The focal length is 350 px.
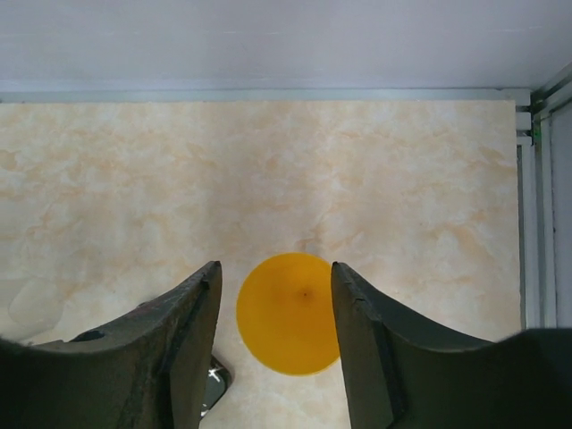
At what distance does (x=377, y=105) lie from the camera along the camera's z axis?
1.365ft

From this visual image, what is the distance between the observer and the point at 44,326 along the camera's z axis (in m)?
0.43

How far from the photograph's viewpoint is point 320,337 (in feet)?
0.80

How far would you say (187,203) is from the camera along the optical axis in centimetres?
42.9

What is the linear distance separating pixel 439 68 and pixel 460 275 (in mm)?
232

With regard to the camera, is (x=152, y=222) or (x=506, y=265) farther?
(x=152, y=222)

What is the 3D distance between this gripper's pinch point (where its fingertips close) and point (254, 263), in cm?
26.7

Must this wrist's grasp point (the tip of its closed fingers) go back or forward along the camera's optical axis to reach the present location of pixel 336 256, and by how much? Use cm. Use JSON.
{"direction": "forward", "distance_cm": 25.3}

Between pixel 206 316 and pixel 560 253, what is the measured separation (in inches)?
17.72

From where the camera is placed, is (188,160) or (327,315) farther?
(188,160)

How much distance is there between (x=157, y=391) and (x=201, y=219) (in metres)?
0.37

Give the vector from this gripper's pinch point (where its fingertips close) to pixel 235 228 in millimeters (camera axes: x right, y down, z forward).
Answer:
(-56, -7, 270)

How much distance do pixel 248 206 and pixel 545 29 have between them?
0.34 metres

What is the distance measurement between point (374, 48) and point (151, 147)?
0.943 ft

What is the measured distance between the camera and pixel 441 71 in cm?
39.2

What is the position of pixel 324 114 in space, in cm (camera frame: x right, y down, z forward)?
(4.7, -12.4, 42.2)

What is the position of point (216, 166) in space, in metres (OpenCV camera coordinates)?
(-0.085, -0.062, 0.430)

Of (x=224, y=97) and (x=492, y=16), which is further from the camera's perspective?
(x=224, y=97)

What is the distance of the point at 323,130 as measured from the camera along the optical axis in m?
0.42

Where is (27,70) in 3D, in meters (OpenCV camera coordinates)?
(-0.333, -0.189, 0.445)

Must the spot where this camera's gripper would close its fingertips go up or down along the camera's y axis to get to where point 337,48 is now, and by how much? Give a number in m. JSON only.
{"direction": "up", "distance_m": 0.197}

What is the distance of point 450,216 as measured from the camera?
39.3 centimetres

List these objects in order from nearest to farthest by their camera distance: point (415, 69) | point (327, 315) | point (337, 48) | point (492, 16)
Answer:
point (327, 315) < point (492, 16) < point (337, 48) < point (415, 69)

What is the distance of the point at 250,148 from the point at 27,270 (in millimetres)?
326

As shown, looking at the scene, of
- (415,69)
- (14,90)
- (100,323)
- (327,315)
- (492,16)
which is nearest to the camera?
(327,315)

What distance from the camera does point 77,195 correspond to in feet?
1.47

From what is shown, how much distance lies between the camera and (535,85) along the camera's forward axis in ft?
1.33
